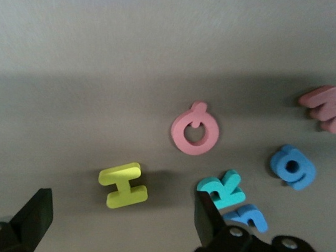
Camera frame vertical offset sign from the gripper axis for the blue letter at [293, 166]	Up.
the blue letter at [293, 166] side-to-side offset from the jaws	Right: 12.8 cm.
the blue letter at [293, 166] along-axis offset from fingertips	2.1 cm.
